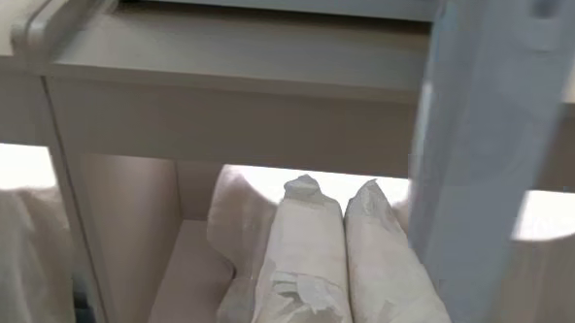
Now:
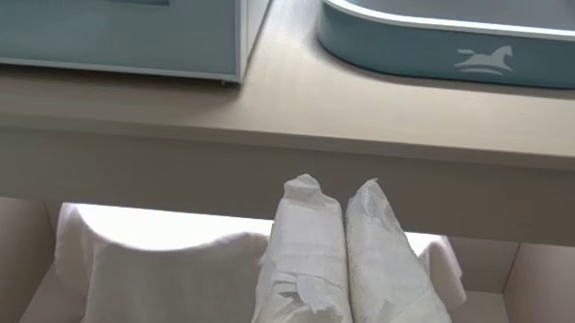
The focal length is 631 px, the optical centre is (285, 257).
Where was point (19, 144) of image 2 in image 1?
[256, 110]
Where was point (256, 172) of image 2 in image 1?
hidden
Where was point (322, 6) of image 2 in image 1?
out of view
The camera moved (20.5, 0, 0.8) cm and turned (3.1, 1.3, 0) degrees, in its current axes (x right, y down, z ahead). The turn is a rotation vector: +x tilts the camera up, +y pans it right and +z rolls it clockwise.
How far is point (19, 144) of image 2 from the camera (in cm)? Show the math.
Match in image 1: (256, 110)
Lens distortion: small
With the camera's turn undone = (256, 110) rotated by (-3.1, -1.3, 0) degrees = (242, 145)
Disparity in x = 242 - 19 = 223 px
Pixels from centre = 242 - 285 = -43 px
Depth = (focal length · move right - pixels from centre · move ahead) / disparity = (631 · 20.5 - (-43) · 0.8) / 223 = (12935.5 - (-34.4)) / 223 = 12969.9 / 223 = 58.2 cm
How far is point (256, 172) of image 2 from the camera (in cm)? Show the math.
Match in image 1: hidden, so can't triangulate
Depth ≈ 57.5 cm
